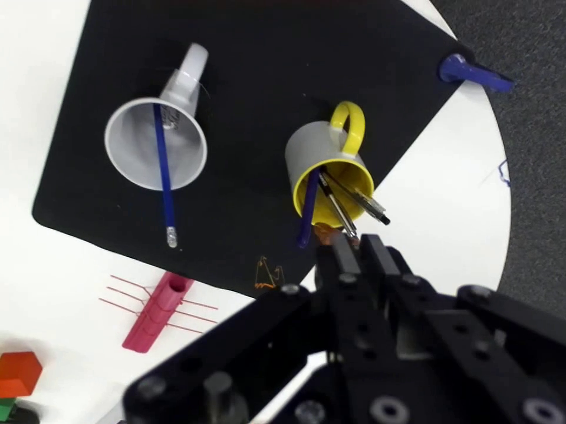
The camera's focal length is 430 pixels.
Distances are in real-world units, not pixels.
- Please determine how far apart point 5,66 and point 25,152 are. No need to be exact.
- 10 cm
- What's the straight distance from point 84,257 over to point 507,117? No need to be exact.
- 130 cm
- How much distance separates the camera from point 509,151? No need to be exact.
- 142 cm
